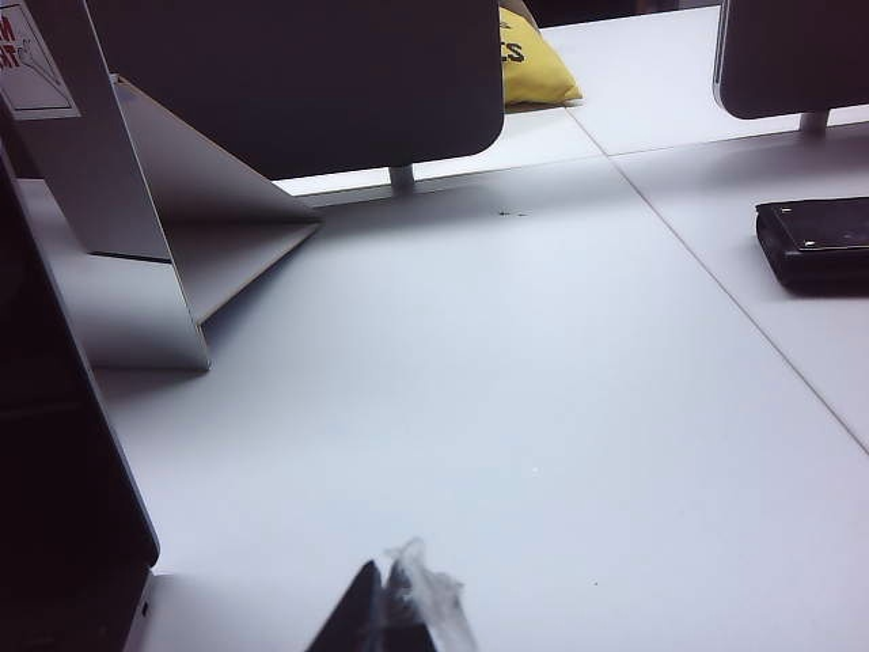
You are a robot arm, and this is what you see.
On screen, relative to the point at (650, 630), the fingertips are higher.
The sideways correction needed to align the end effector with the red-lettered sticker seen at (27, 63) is 194 millimetres to the left.
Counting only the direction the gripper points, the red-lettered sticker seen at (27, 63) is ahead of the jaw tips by 250 millimetres.
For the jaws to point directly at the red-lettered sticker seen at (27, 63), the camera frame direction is up.
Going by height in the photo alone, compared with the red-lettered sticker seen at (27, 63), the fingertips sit lower.
